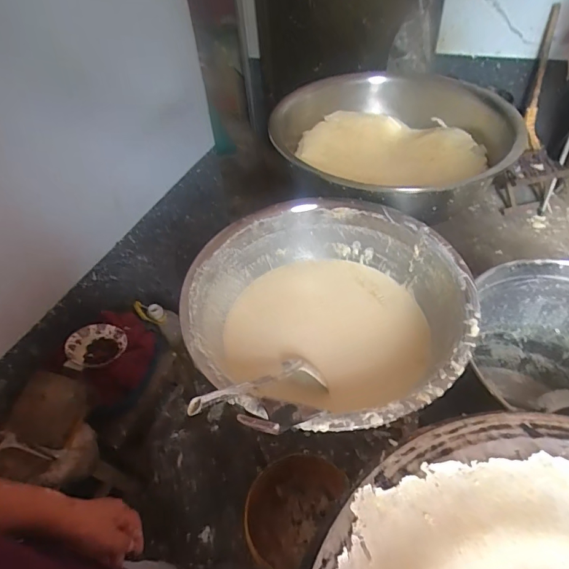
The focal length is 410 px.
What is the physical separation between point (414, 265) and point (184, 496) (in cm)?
99.6

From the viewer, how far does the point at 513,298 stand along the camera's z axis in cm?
114.8

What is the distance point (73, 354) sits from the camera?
105.3 centimetres

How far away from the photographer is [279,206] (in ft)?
3.233

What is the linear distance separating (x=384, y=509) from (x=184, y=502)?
0.978 metres

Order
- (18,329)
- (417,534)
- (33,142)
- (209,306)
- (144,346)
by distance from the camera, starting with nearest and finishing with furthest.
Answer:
1. (417,534)
2. (33,142)
3. (209,306)
4. (18,329)
5. (144,346)

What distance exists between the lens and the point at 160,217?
4.545 feet

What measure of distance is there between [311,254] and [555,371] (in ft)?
2.967

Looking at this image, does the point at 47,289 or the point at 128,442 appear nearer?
the point at 47,289

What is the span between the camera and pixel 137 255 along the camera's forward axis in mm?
1327

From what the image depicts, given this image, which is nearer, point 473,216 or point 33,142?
point 33,142

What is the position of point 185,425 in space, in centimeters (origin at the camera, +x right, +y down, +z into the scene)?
(-34.5, 49.4, 142.9)

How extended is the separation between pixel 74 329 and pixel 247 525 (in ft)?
2.183

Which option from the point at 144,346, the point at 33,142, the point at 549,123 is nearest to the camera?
the point at 33,142

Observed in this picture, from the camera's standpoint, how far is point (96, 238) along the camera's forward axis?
1.054m

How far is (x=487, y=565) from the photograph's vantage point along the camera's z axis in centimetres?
44.5

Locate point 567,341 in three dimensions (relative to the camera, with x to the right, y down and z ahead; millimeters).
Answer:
(835, 169, 1205)

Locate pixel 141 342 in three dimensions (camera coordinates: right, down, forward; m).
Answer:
(-0.382, 0.155, 1.091)

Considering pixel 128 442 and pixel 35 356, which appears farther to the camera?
pixel 128 442

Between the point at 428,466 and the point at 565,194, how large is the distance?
2.060 metres

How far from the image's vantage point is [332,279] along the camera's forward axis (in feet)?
3.271

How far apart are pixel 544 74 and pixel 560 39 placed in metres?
0.143

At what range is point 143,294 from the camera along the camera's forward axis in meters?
1.398
